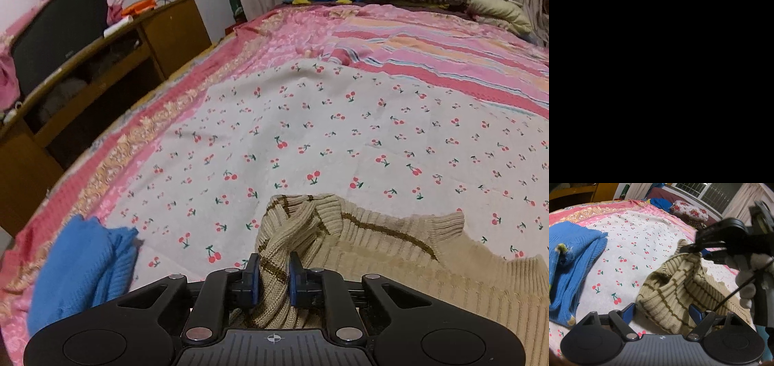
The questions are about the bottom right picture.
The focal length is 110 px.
Operator: Quick one: depth of the surface at (640, 195)?
A. 1.505 m
B. 3.064 m
C. 0.739 m
Robot: A
Operator: Between the folded blue sweater near (574, 267) and the cherry-print sheet near (633, 239), how far is it?
A. 0.174 m
B. 0.362 m
C. 0.756 m
Robot: A
Operator: The cherry-print sheet near (633, 239): how much farther than the surface at (587, 321)?
A. 0.083 m
B. 0.179 m
Robot: B
Operator: how far away is the surface at (640, 195) from the floral pillow near (689, 212)
A. 1.061 m
B. 4.789 m
C. 10.174 m
D. 2.255 m
Robot: A
Operator: Looking at this photo, what's the depth of the folded blue sweater near (574, 267)?
A. 0.109 m
B. 0.232 m
Robot: A
Operator: Which one is less deep in the scene, the floral pillow near (689, 212) or the surface at (701, 247)?
A. the surface at (701, 247)
B. the floral pillow near (689, 212)
Robot: A
